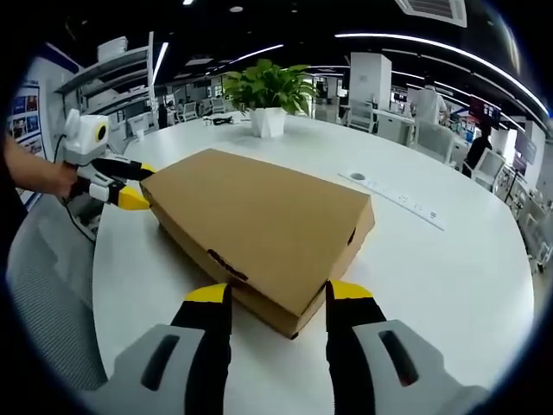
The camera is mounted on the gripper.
[request] Could you check which is nearer to the camera, the surface at 330,88 or the surface at 275,134?
[reply] the surface at 275,134
[request] Could you check which is nearer to the camera, the surface at 413,283 or the surface at 233,262?
[reply] the surface at 233,262
[request] Could you check which is nearer to the camera, the surface at 408,141 or the surface at 235,105?
[reply] the surface at 235,105
[request] Give the depth of the surface at 145,223 relative to the camera.
[reply] 0.290 m
[request] Distance from the surface at 408,141 to the surface at 233,262?
[reply] 3.653 m
[request] How far from the surface at 275,134 is the surface at 235,105?
[reply] 0.237 m
